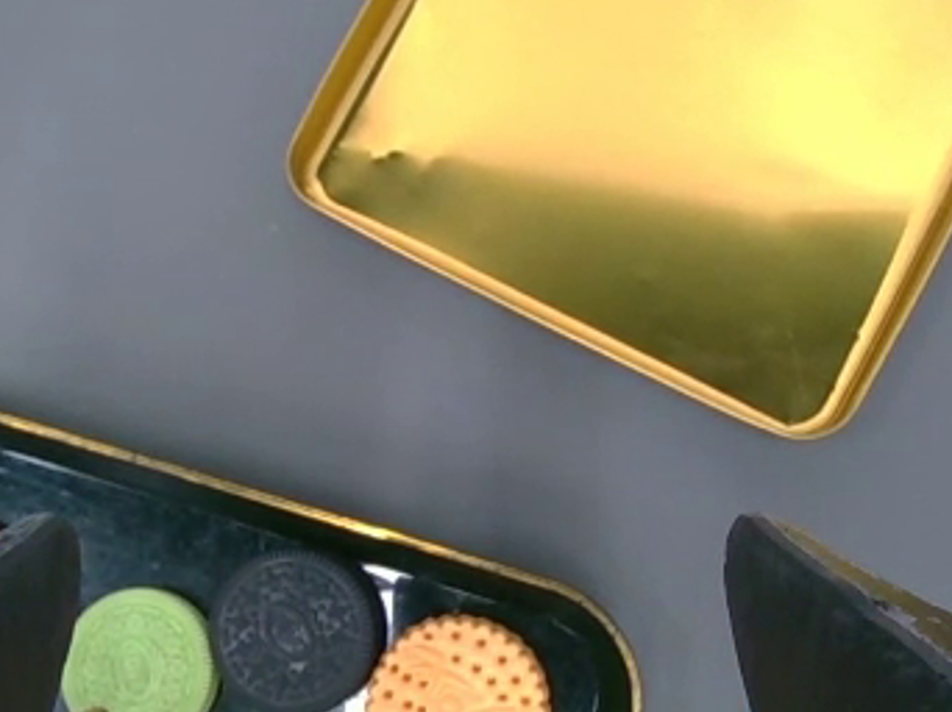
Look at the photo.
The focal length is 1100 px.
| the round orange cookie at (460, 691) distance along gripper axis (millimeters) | 42 |
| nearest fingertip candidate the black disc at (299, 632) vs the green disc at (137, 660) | black disc |
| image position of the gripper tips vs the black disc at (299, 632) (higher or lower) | higher |
